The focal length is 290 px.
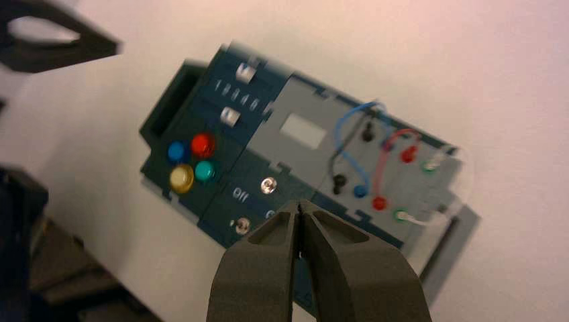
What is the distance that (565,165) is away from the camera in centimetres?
33.3

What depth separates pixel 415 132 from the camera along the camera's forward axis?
0.975 ft

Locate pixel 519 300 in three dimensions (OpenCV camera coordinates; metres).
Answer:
(0.269, 0.155, 0.318)

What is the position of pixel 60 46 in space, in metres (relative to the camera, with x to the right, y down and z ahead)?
(-0.171, -0.091, 0.221)

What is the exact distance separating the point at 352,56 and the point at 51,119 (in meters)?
0.570

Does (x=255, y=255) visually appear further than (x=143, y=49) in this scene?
No

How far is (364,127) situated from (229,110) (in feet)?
0.524

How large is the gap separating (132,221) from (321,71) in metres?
0.381

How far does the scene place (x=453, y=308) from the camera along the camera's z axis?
331 mm

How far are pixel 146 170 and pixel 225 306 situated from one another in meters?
0.337

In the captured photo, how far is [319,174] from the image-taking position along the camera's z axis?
31.2cm

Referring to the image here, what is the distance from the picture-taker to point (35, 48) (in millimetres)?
212

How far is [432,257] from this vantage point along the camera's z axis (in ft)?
0.897

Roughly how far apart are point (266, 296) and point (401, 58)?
1.382 feet

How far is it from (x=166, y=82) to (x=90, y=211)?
0.255 m

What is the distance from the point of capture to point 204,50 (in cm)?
49.0

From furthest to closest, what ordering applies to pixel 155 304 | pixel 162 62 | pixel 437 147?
pixel 162 62, pixel 155 304, pixel 437 147

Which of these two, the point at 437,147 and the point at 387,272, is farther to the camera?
the point at 437,147

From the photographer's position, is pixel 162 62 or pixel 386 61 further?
pixel 162 62

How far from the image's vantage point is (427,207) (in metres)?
0.279

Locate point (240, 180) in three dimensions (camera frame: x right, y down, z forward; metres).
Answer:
(-0.046, 0.021, 0.332)

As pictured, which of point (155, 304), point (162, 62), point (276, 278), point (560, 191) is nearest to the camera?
point (276, 278)

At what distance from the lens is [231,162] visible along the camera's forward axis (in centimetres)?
33.9
